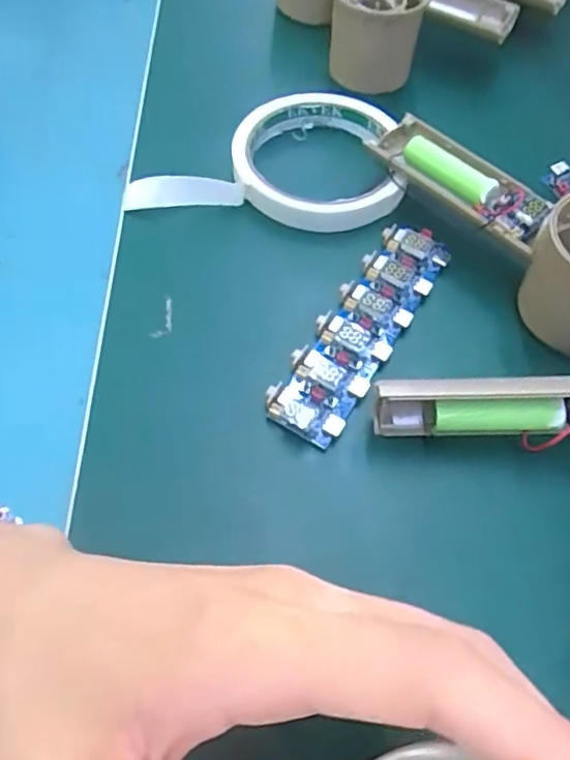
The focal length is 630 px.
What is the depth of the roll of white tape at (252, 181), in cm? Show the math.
Opposite edges: (125, 188), (404, 186)
True size ~ 14.9 cm
Size in pixels = sqrt((404 - 125)**2 + (188 - 186)**2) = 279 px
Depth = focal length * true size / size in pixels = 630 * 14.9 / 279 = 33.6 cm
